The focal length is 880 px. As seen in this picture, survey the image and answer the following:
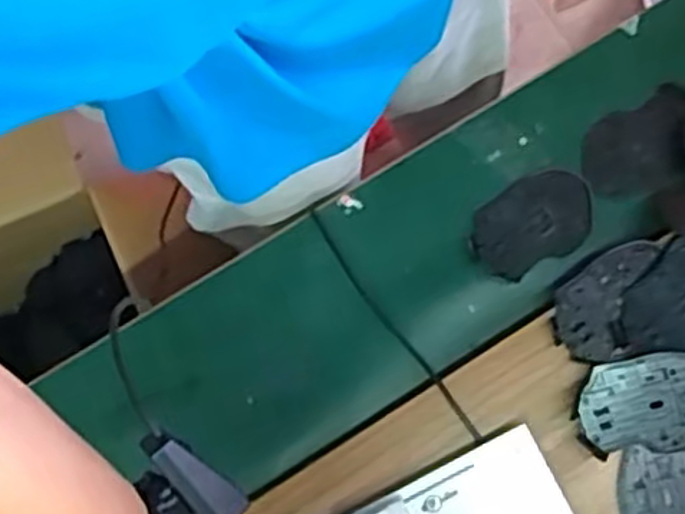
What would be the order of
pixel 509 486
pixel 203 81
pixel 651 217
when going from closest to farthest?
pixel 203 81, pixel 509 486, pixel 651 217

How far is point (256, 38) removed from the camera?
1.569 feet

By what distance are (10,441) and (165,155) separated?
0.214 m

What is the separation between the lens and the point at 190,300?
29.62 inches

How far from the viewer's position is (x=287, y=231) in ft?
2.479

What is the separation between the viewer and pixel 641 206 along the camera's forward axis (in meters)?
0.736

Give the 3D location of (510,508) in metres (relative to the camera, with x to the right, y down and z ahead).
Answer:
(0.127, 0.190, 0.651)

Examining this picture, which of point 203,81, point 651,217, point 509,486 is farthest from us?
point 651,217

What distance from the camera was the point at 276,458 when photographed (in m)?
0.714

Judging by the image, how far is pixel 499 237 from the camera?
739 millimetres

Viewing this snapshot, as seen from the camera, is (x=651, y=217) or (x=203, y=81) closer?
(x=203, y=81)

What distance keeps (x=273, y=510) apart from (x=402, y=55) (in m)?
0.366

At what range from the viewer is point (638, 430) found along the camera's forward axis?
0.664 m

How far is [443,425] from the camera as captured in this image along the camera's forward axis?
2.272 feet

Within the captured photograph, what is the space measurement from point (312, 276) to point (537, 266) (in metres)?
0.191

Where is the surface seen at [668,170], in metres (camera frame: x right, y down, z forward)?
(0.282, -0.075, 0.744)

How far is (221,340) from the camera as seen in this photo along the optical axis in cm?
74.4

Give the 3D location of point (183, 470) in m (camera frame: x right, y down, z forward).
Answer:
(-0.091, 0.123, 0.510)

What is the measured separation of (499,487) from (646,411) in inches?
5.10

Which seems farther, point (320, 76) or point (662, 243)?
point (662, 243)

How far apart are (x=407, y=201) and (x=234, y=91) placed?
28.4 cm

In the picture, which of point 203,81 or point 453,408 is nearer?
point 203,81

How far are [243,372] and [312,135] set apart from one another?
241mm
